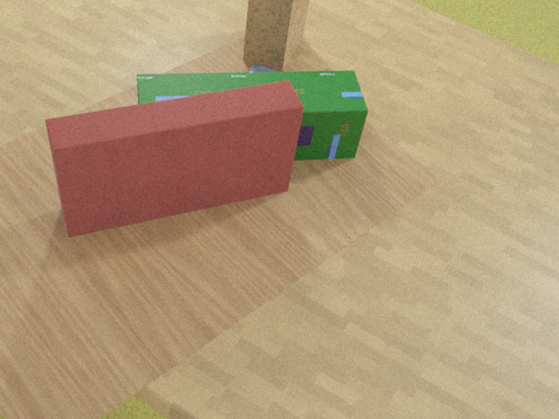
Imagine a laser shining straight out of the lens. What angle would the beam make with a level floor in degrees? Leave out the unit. 50
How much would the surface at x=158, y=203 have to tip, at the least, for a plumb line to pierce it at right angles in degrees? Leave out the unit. 90
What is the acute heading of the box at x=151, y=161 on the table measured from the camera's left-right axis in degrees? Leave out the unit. 21
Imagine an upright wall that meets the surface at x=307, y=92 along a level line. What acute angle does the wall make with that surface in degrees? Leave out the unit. 90
